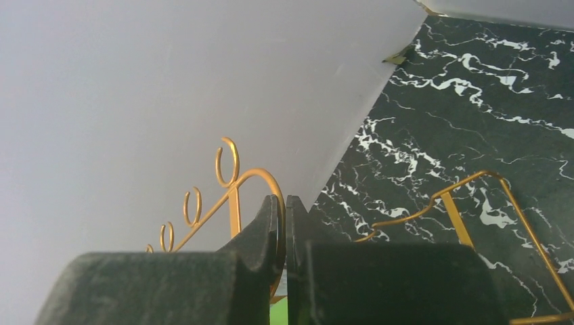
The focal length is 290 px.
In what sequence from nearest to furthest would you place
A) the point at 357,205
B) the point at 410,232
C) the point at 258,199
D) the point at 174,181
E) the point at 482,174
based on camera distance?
1. the point at 482,174
2. the point at 410,232
3. the point at 174,181
4. the point at 357,205
5. the point at 258,199

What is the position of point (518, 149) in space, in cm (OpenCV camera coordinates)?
(29.5, -2.1, 37.1)

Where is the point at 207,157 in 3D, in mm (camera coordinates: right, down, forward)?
(-137, -14, 503)

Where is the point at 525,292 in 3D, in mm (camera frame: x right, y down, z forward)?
(273, 146, 332)

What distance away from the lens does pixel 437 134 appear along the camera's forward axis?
46.2 centimetres

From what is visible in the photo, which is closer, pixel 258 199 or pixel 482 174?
pixel 482 174

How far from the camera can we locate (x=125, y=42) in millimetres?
371

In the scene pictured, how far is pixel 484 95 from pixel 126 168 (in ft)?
1.794

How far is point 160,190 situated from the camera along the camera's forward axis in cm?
49.7

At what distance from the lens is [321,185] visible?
0.640 m

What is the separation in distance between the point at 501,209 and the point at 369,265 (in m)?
0.421

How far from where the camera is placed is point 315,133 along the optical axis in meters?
0.573

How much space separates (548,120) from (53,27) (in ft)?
1.957

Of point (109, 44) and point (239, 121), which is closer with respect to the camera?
point (109, 44)

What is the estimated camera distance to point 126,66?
38.5 cm

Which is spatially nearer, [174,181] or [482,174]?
[482,174]

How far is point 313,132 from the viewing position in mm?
572

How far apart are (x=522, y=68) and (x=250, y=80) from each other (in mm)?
381

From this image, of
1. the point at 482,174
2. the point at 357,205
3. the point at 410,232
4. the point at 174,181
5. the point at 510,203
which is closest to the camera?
the point at 510,203

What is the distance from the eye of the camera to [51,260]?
1.570ft

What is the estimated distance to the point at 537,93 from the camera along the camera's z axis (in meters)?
0.369

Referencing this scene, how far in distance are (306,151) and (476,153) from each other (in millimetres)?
289

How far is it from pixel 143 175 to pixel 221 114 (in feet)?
0.521
